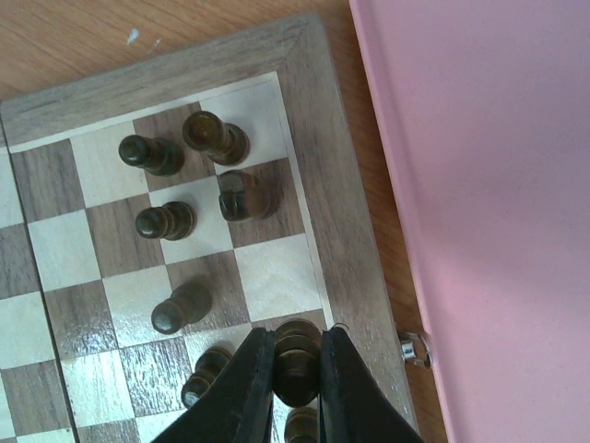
### Which has more distance from the camera: the pink tray @ (x=480, y=82) or the dark pawn @ (x=159, y=156)?
the pink tray

### the depth at the board @ (x=90, y=376)? Round it.
0.16m

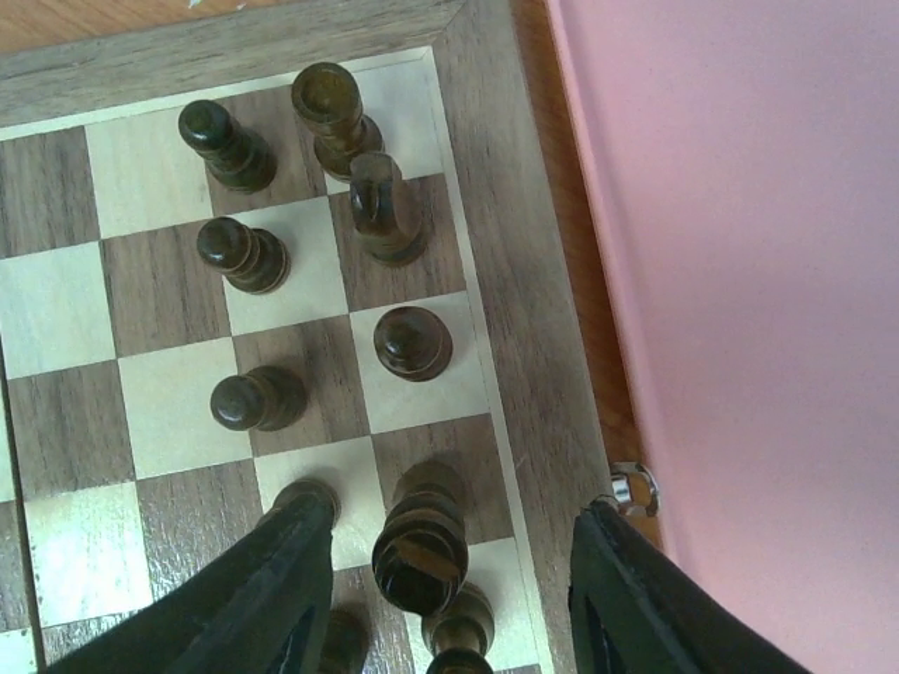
### Which has more distance from the camera: the dark pawn @ (x=242, y=160) or the pink tray @ (x=738, y=122)?
the pink tray

### the depth at the board @ (x=120, y=330)? Round it.
0.14m

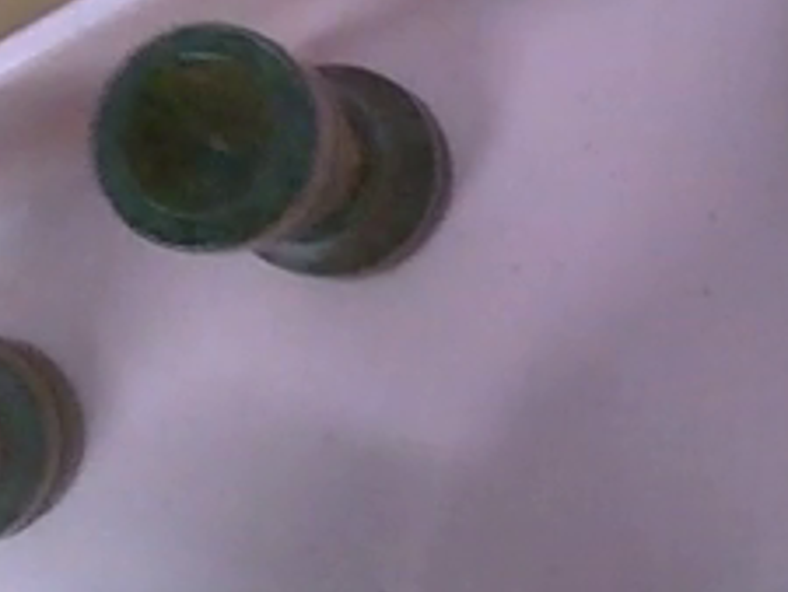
### Which has more distance from the camera: the dark pawn @ (x=232, y=145) or the pink tray @ (x=723, y=366)?
the pink tray

